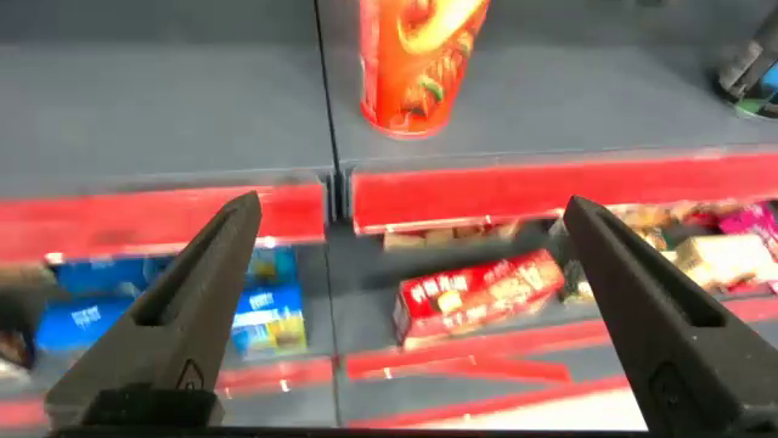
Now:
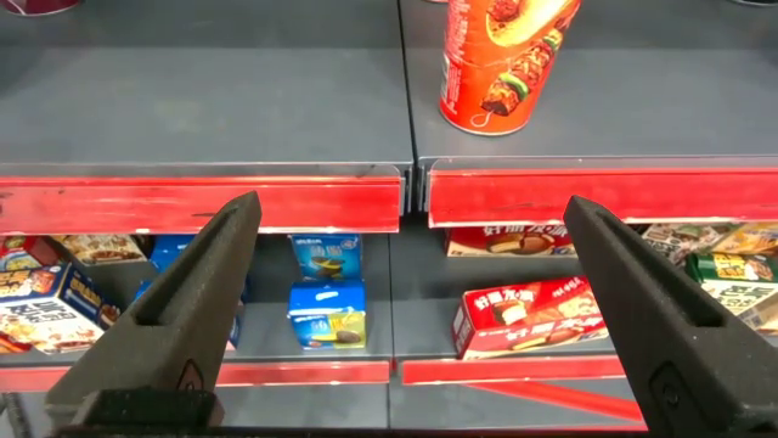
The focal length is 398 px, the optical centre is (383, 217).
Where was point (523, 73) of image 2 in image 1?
[438, 75]
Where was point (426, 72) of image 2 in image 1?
[345, 70]
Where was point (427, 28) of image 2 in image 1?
[345, 23]
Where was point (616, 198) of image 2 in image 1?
[532, 192]
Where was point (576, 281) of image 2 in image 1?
[505, 263]
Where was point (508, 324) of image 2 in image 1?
[444, 310]
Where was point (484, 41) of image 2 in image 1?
[397, 44]
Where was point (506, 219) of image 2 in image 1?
[431, 219]
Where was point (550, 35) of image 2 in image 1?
[461, 37]
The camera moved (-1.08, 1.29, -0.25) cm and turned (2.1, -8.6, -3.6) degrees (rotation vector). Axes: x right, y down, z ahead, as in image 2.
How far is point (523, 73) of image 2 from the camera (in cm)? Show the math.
In image 1: (438, 75)
Lens distortion: small
Without the rotation = (438, 75) rotated by (-2.1, 8.6, 3.6) degrees = (508, 92)
Disparity in y = 92 − 73 = 19 px
Pixels from centre = 92 − 217 = -125 px
Depth = (focal length × move down − pixels from centre × move ahead) / disparity = (398 × 1.29 − (-125) × (-0.25)) / 19 = (513.42 − 31.25) / 19 = 482.17 / 19 = 25.4 cm
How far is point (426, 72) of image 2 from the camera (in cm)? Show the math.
In image 1: (345, 70)
Lens distortion: small
Without the rotation = (345, 70) rotated by (-2.1, 8.6, 3.6) degrees = (414, 86)
Disparity in y = 86 − 72 = 14 px
Pixels from centre = 86 − 217 = -131 px
Depth = (focal length × move down − pixels from centre × move ahead) / disparity = (398 × 1.29 − (-131) × (-0.25)) / 14 = (513.42 − 32.75) / 14 = 480.67 / 14 = 34.3 cm
